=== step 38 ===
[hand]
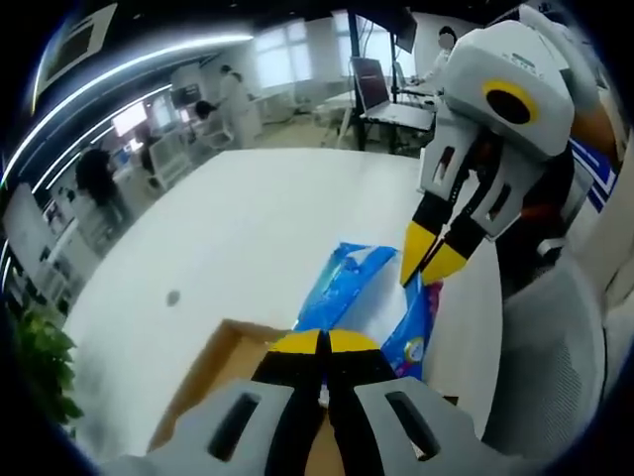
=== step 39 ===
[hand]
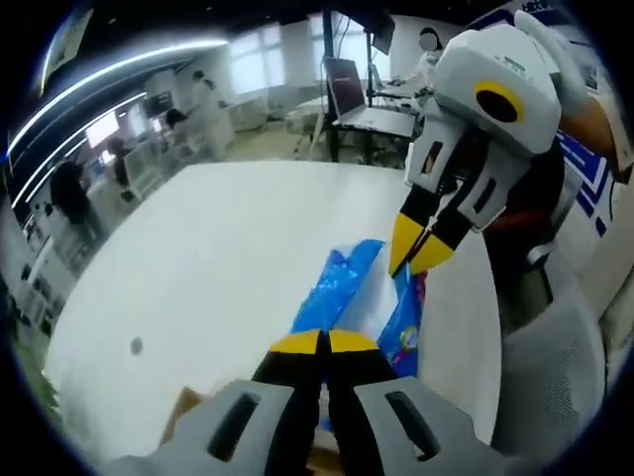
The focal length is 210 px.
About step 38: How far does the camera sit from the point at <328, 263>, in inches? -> 12.9
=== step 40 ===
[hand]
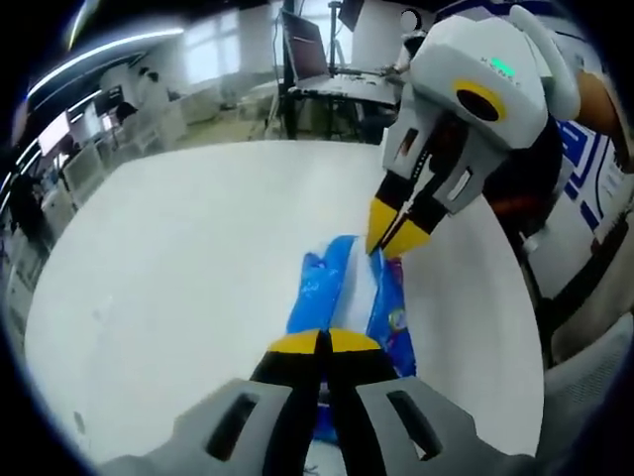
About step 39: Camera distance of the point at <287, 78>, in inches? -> 137.5
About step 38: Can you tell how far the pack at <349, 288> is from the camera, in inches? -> 5.9
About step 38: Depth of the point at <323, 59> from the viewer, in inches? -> 129.3
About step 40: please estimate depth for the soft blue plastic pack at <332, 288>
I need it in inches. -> 5.8
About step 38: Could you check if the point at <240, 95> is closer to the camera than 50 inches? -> no
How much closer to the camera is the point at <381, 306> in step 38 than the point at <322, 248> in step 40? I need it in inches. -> 3.7
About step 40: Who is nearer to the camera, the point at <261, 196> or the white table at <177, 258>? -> white table at <177, 258>
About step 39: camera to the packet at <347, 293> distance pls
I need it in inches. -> 5.7
